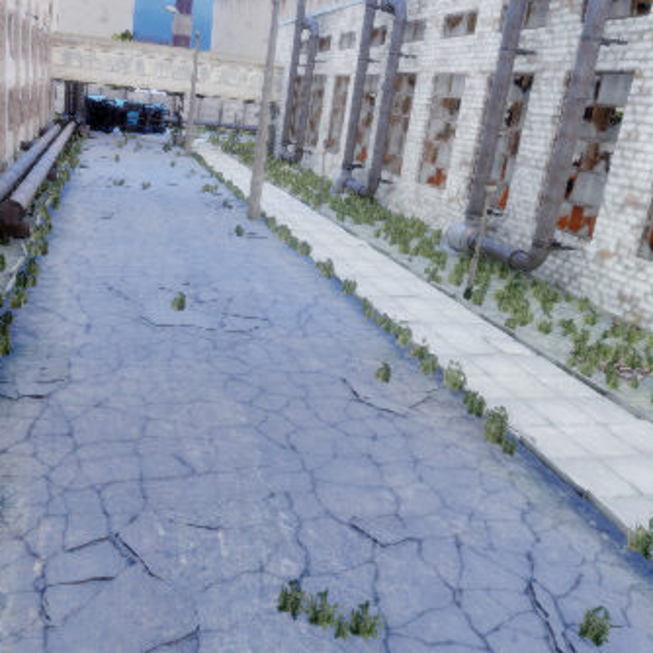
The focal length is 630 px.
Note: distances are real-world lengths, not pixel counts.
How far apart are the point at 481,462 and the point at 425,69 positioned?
79.6 ft

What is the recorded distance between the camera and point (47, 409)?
31.2 ft

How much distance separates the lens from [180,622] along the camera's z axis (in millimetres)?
6304

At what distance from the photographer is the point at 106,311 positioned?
13675 mm

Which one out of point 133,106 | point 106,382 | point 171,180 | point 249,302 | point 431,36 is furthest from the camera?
point 133,106

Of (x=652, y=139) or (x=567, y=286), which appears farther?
(x=567, y=286)

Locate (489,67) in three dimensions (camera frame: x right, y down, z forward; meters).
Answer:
(6.40, -10.44, 24.98)

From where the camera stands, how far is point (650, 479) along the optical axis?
10.7 meters

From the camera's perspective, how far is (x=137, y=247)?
1915 cm

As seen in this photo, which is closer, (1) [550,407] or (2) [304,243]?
(1) [550,407]

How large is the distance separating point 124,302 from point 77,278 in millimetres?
2050

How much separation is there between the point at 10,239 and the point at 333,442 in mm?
13251

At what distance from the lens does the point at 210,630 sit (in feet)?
20.7

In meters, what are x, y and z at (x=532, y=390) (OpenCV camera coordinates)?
(4.03, 1.18, 13.33)

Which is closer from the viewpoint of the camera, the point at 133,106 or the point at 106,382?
the point at 106,382

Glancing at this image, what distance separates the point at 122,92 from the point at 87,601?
72.8 meters

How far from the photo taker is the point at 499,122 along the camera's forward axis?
2296 centimetres

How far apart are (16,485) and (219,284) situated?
952cm

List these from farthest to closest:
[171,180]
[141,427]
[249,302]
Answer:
1. [171,180]
2. [249,302]
3. [141,427]

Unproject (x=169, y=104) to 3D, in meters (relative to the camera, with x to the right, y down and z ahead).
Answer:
(-19.08, -26.90, 71.36)

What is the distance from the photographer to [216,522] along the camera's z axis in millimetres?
7788

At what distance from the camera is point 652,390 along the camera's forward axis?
14.4 meters

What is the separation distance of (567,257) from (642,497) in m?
12.5
